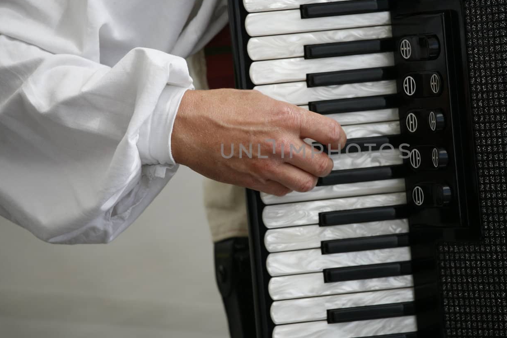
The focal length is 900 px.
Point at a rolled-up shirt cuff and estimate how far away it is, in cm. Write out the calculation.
Position in the image: (160, 128)
Edges: (149, 164), (173, 85)
Apparent span = √((173 - 149)² + (164 - 85)²) = 83 px
Physical span ≈ 6.9 cm
Depth = focal length × physical span / apparent span = 900 × 6.9 / 83 = 74.8 cm
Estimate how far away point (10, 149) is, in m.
0.79
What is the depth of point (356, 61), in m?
0.77
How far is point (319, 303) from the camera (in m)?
0.77
